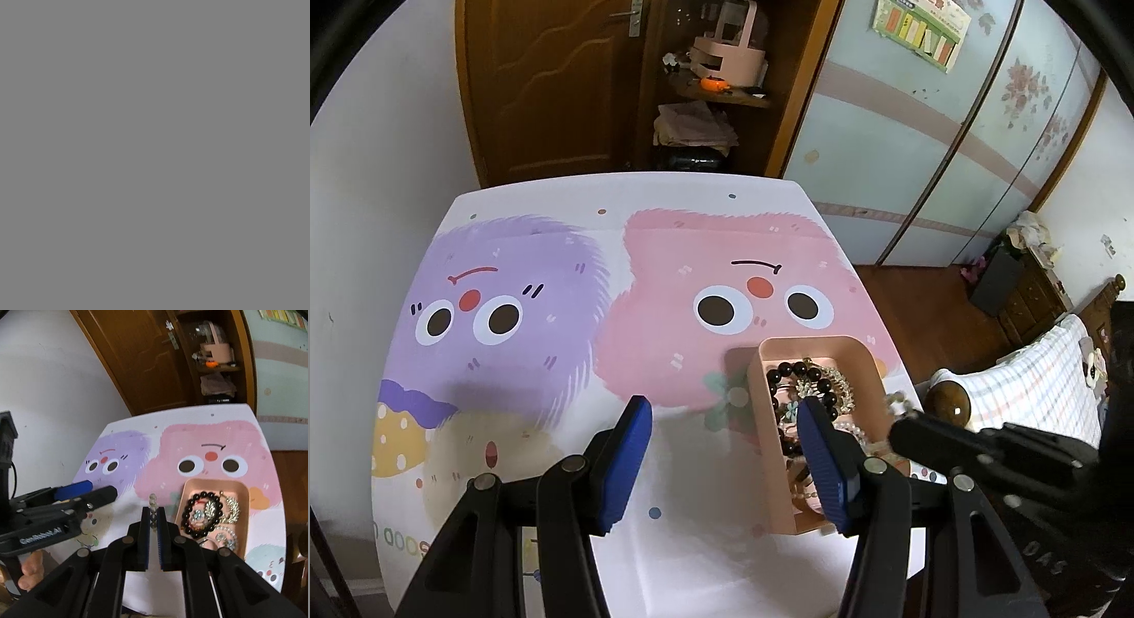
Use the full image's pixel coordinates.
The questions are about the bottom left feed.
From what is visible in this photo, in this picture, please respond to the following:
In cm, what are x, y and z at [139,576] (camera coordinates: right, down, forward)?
(-2.9, 22.1, 22.3)

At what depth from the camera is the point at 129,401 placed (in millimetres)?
1675

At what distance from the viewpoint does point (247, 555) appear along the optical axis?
180 mm

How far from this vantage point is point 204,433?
42.4cm

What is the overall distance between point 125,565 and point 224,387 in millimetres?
1272

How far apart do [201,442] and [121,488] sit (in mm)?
264

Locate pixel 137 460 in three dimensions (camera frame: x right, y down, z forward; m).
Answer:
(-0.050, -0.011, 0.447)

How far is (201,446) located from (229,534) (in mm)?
250

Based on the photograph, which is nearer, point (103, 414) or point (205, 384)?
point (205, 384)

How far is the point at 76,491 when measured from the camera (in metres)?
0.179

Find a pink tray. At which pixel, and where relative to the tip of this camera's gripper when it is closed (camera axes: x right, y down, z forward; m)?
(214, 482), offset (0.119, -0.010, 0.142)

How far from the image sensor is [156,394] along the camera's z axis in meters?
1.530

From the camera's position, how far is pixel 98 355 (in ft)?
3.868

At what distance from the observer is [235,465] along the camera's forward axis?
1.026ft

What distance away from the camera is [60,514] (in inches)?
3.26

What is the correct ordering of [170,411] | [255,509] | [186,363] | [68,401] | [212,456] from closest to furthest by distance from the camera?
1. [255,509]
2. [212,456]
3. [170,411]
4. [68,401]
5. [186,363]

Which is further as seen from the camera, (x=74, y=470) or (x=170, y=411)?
(x=74, y=470)

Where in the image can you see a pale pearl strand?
[153, 498]

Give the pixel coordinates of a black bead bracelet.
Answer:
[201,513]

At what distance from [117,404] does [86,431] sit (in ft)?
1.957
